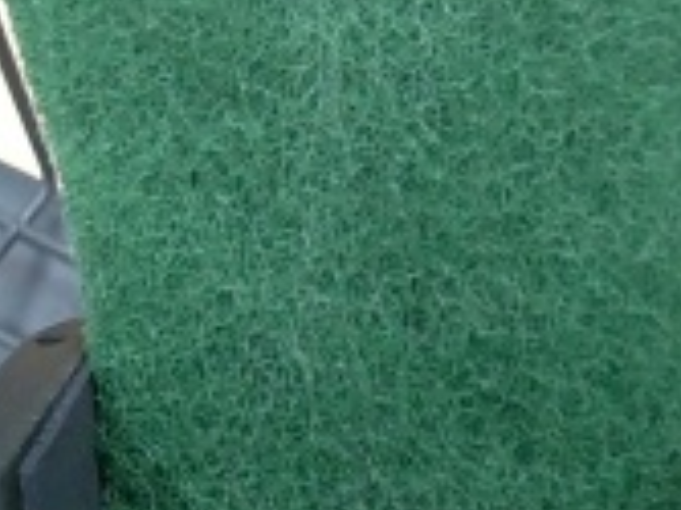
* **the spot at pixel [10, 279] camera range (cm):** 17.2
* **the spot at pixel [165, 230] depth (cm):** 7.6
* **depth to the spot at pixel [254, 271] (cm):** 7.5
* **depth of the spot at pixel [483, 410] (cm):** 7.2
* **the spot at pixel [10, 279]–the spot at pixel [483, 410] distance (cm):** 12.6
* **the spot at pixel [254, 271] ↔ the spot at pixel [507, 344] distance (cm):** 2.2
